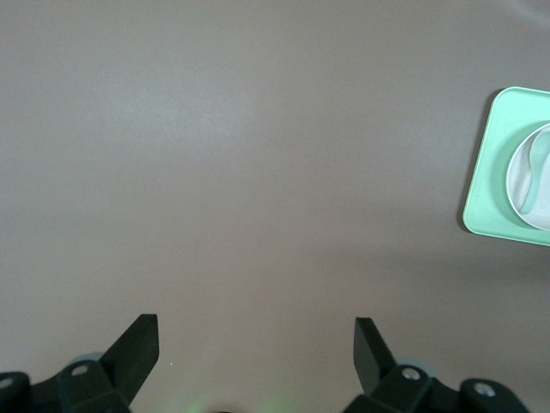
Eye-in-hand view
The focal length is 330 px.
Question: Say the depth of the point at (485, 29).
Answer: From the lens, the point at (485, 29) is about 55.4 cm away.

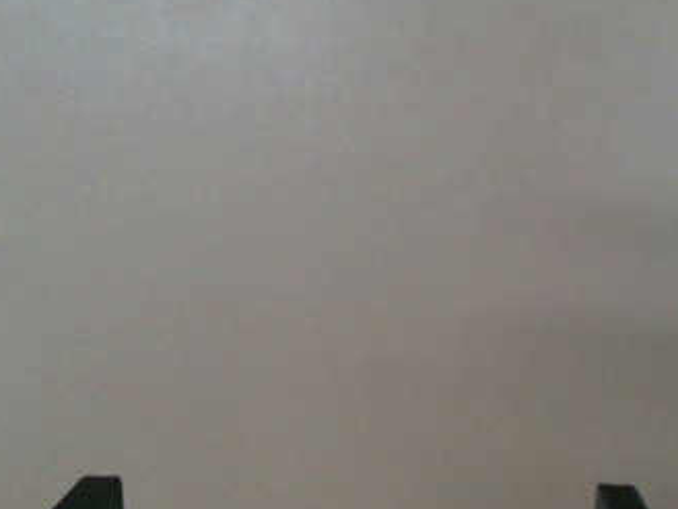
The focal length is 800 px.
Question: Say the depth of the point at (643, 229).
Answer: From the lens, the point at (643, 229) is about 58.8 cm away.

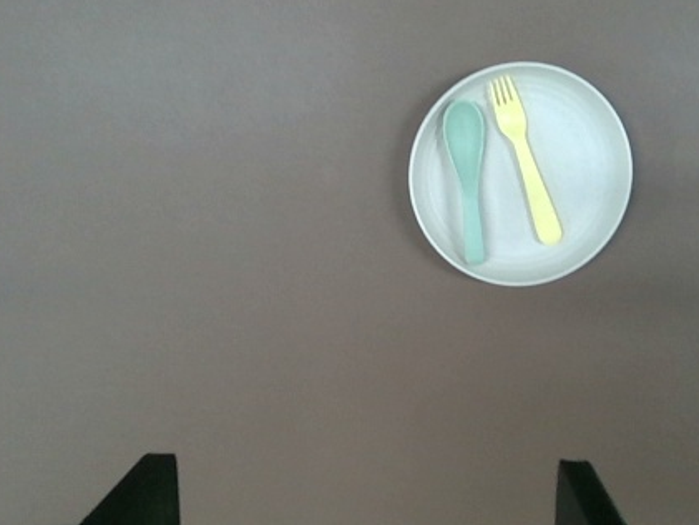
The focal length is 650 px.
Question: Say the depth of the point at (274, 185).
Answer: From the lens, the point at (274, 185) is about 58.4 cm away.

